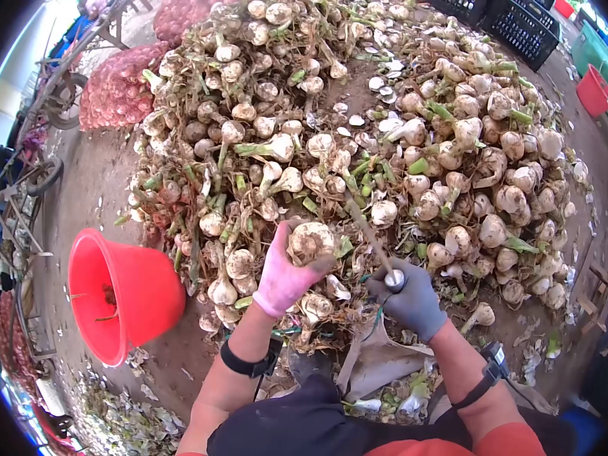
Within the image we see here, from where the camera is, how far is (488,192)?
0.368m

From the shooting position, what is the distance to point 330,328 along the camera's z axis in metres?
0.456

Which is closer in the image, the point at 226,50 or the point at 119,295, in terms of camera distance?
the point at 119,295

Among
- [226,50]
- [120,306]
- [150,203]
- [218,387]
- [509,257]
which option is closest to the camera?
[218,387]

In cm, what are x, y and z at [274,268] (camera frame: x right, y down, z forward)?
(-3.7, 5.1, 29.0)

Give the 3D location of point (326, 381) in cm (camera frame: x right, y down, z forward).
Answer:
(3.8, 29.1, 37.2)

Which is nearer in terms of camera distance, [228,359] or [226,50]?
[228,359]

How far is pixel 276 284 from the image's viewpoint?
281 millimetres

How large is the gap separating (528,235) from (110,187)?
1341mm

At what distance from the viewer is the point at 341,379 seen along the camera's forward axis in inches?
15.97

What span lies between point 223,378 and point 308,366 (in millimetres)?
230

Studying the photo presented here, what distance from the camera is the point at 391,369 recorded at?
41.4cm

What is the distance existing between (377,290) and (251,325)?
0.581 ft

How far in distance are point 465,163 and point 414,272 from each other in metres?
0.276

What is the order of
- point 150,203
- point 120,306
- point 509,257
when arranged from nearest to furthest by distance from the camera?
point 120,306 → point 509,257 → point 150,203

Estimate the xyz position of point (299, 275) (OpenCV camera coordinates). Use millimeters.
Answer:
(-6, 56, 273)

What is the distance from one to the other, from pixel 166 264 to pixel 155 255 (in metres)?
0.040

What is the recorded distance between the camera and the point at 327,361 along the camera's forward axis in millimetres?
437

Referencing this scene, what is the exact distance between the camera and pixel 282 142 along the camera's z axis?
1.565 feet

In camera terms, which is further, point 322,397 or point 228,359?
point 322,397

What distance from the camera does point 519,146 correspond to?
10.95 inches

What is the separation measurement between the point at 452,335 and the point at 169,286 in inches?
23.06

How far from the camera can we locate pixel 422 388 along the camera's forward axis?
1.212ft
